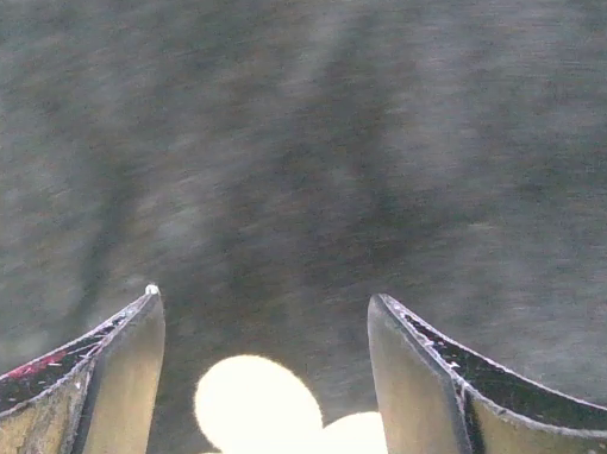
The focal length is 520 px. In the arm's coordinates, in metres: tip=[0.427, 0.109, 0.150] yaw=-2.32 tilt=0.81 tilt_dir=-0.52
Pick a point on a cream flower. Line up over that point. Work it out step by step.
Cream flower: pixel (275, 446)
Going straight down, the gripper lands at: (293, 282)
Offset right in the picture ≈ -0.007 m
Offset up in the picture ≈ -0.066 m
Picture right, in the arm's axes = (cos(yaw), sin(yaw)) = (cos(-2.32), sin(-2.32)) = (-0.681, -0.732)
Picture up, in the arm's axes = (-sin(yaw), cos(yaw)) = (0.732, -0.681)
Move = offset right · picture right + offset up · picture up = -0.007 · (-0.681, -0.732) + (-0.066) · (0.732, -0.681) = (-0.044, 0.050) m
Target = tip + move = (0.427, 0.109) + (-0.044, 0.050) = (0.383, 0.159) m
Distance to move = √((-0.044)² + 0.050²) = 0.067 m
Lined up before the move (within 0.02 m)? 0.067 ≥ 0.02, so no
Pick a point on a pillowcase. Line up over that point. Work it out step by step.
Pillowcase: pixel (311, 147)
Going straight down, the gripper lands at: (293, 282)
Offset right in the picture ≈ 0.007 m
Offset up in the picture ≈ 0.046 m
Picture right, in the arm's axes = (cos(yaw), sin(yaw)) = (cos(-2.32), sin(-2.32)) = (-0.681, -0.732)
Picture up, in the arm's axes = (-sin(yaw), cos(yaw)) = (0.732, -0.681)
Move = offset right · picture right + offset up · picture up = 0.007 · (-0.681, -0.732) + 0.046 · (0.732, -0.681) = (0.029, -0.036) m
Target = tip + move = (0.427, 0.109) + (0.029, -0.036) = (0.456, 0.073) m
Distance to move = √(0.029² + (-0.036)²) = 0.046 m
Lined up before the move (within 0.02 m)? 0.046 ≥ 0.02, so no
